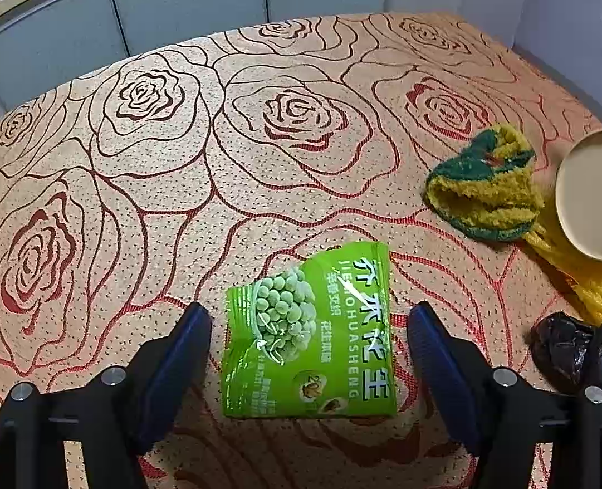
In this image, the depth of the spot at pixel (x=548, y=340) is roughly 0.099 meters.
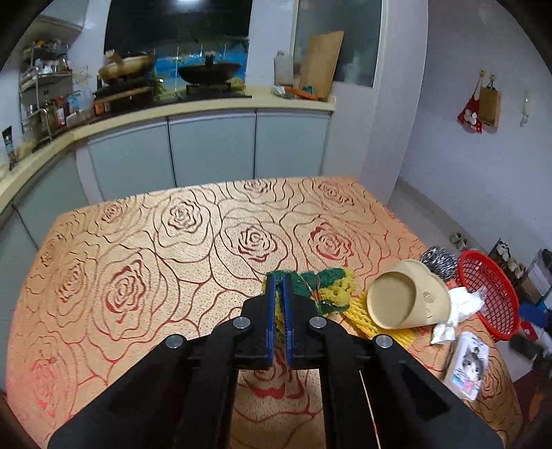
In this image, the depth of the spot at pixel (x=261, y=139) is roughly 0.876 meters.
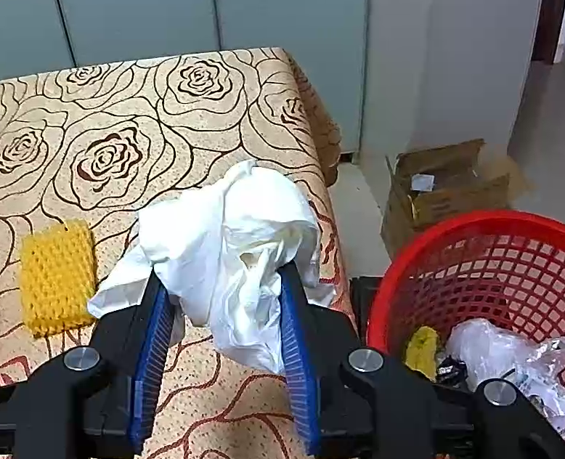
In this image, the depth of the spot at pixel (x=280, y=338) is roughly 0.112 meters.
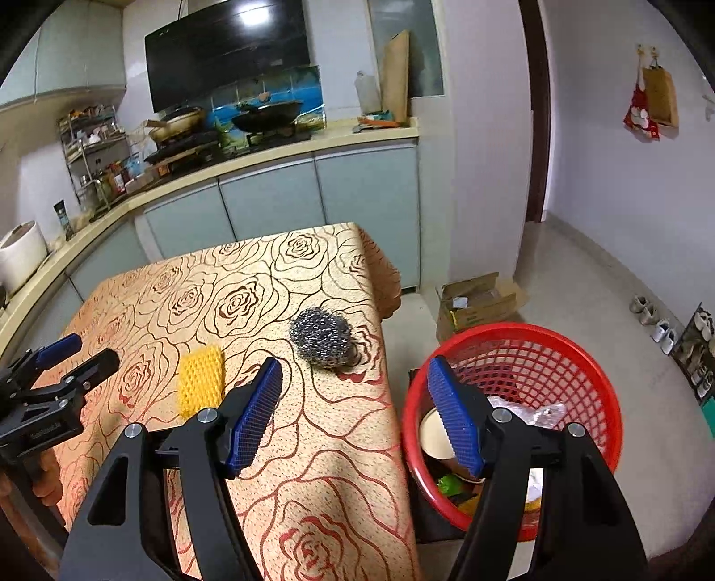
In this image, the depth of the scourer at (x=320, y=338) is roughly 0.212 meters.
